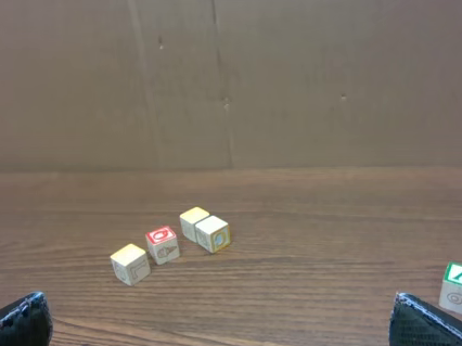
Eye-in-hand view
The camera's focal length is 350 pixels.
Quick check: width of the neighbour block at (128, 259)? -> 3.8 cm.
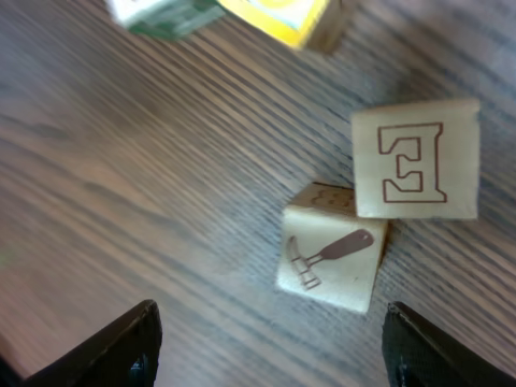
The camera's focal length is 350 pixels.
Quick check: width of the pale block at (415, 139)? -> 3.0 cm.
